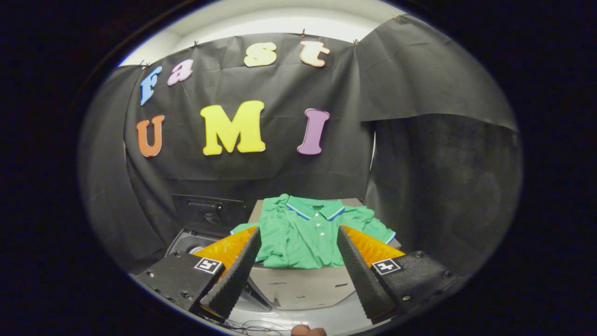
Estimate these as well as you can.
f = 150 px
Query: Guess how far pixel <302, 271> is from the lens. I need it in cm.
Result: 24.0 cm
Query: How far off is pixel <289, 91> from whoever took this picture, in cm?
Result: 70.0 cm
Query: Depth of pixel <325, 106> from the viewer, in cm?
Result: 75.8 cm
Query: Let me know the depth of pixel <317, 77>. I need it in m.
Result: 0.695 m
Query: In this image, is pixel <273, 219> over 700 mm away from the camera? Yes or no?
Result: No
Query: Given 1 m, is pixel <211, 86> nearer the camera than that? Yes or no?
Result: Yes
